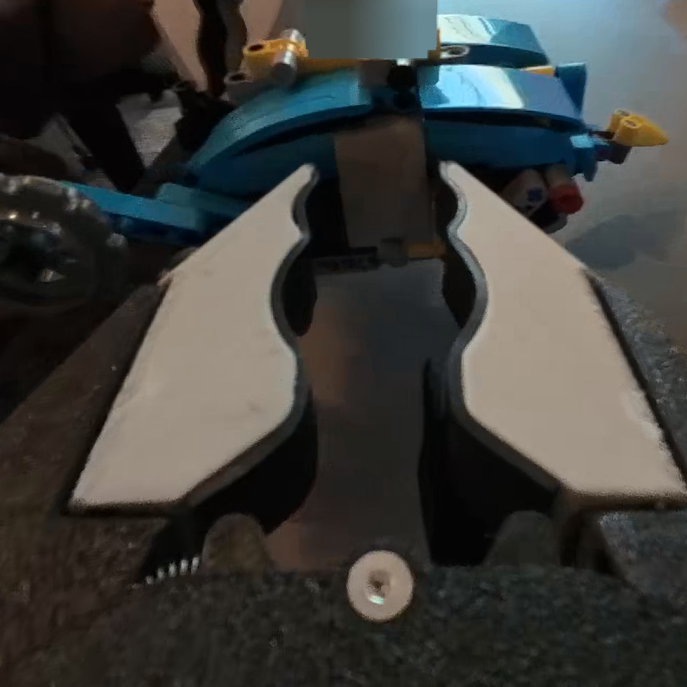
Point x=126, y=44 sits 357 mm from the camera.
The estimated depth of point x=267, y=299 from the camera is 92 mm.
Of the pair point x=43, y=228 and point x=314, y=346, the one farther out is point x=314, y=346.
Between point x=109, y=423 and point x=111, y=24, the one more in the foreground is point x=109, y=423.
Point x=267, y=299 lies at a distance from point x=43, y=228 of about 76 mm.
Point x=110, y=397 has a depth from the camera of 80 mm.
The 3D distance between point x=111, y=24 and point x=314, y=346 comes to 274 mm.
